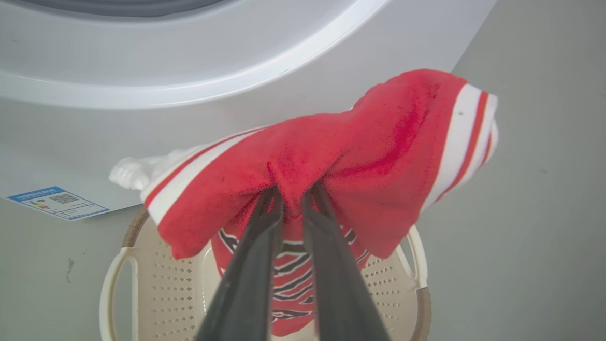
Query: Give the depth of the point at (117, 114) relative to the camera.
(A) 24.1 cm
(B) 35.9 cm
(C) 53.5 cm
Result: (A)
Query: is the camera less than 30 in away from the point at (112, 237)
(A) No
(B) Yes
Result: (B)
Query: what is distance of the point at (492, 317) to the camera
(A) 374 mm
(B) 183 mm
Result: (A)
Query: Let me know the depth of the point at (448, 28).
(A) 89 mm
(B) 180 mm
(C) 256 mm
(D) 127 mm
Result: (C)
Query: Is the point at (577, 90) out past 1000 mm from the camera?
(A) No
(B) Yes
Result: (A)
